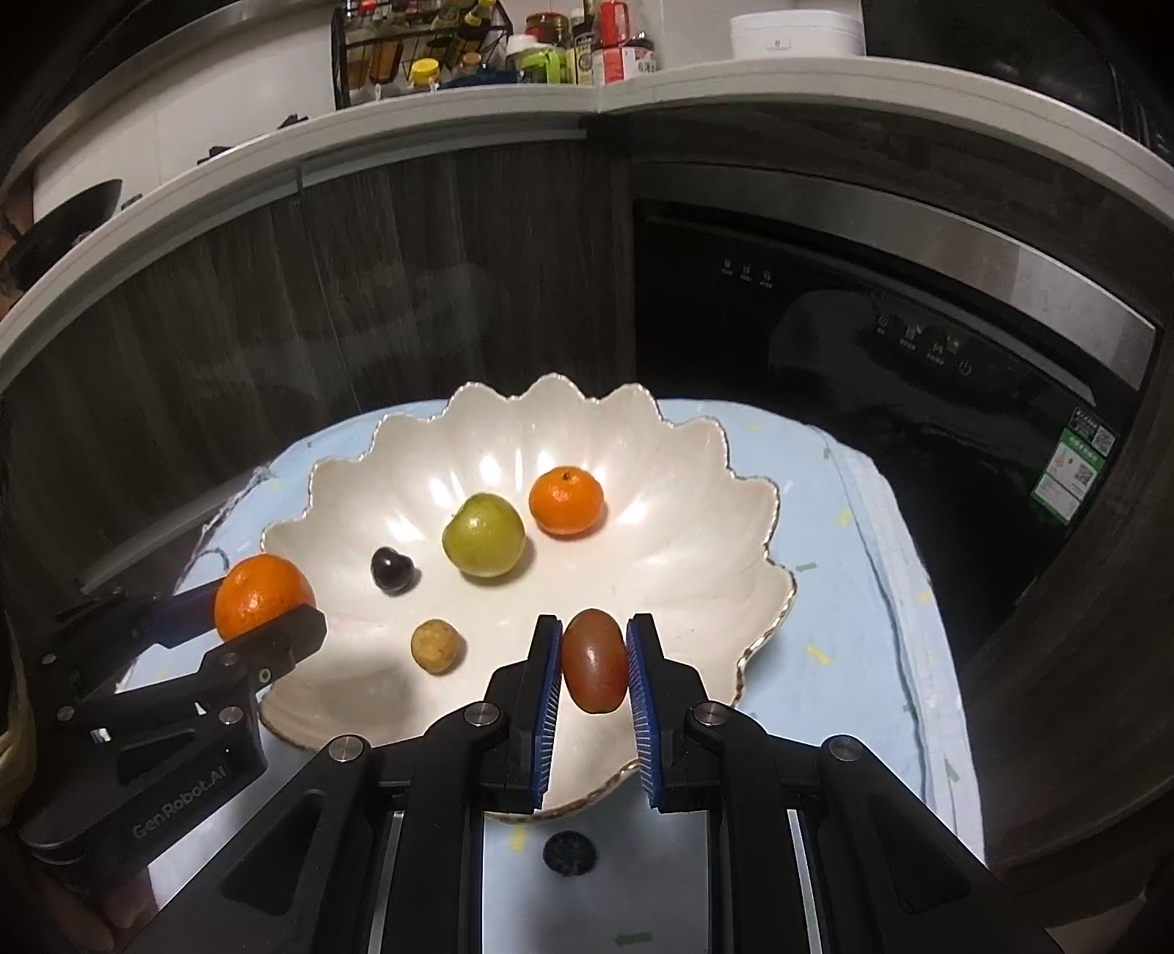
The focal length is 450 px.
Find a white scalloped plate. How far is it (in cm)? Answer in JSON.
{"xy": [679, 548], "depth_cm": 26.1}
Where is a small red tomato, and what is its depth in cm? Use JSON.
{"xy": [593, 657], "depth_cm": 10.5}
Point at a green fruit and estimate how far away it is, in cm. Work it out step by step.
Location: (483, 541)
Endpoints: (461, 570), (511, 505)
Apparent size = √((511 − 461)² + (570 − 505)²) = 82 px
Physical size ≈ 4.6 cm
Depth = focal length × physical size / apparent size = 450 × 4.6 / 82 = 25.2 cm
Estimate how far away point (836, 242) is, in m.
0.301
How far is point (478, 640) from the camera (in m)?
0.236
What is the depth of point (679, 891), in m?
0.136
